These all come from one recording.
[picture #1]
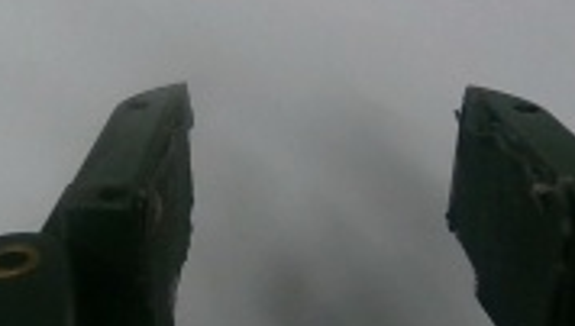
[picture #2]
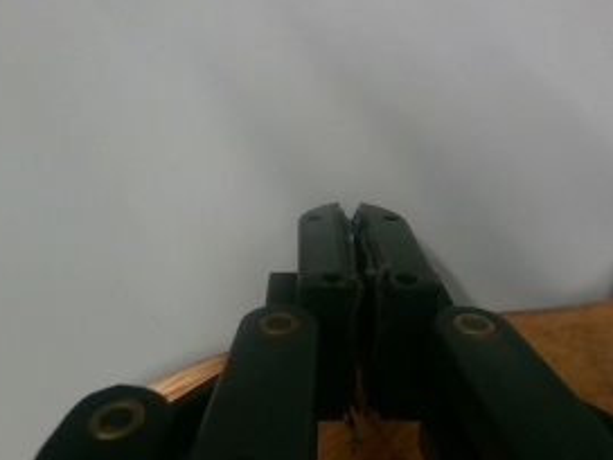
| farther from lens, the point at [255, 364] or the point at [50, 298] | the point at [50, 298] |
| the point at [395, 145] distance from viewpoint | 12 cm |
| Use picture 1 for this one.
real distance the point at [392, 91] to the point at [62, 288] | 11 cm |
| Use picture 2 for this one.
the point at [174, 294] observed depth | 12 cm |
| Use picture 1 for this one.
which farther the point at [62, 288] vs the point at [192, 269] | the point at [192, 269] |
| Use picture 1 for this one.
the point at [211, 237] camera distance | 14 cm |
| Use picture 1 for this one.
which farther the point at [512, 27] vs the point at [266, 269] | the point at [512, 27] |
